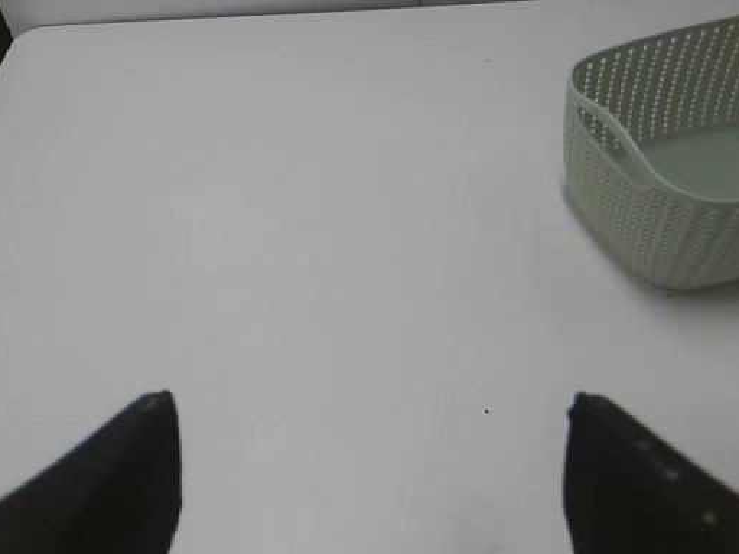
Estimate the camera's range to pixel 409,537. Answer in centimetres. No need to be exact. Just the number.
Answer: 35
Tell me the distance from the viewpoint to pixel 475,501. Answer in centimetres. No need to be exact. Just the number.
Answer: 37
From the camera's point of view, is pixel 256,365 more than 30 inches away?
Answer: No.
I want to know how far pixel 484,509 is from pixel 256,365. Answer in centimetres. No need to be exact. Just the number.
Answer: 15
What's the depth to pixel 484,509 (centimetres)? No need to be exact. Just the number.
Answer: 36
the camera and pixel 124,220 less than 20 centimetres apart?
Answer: No.
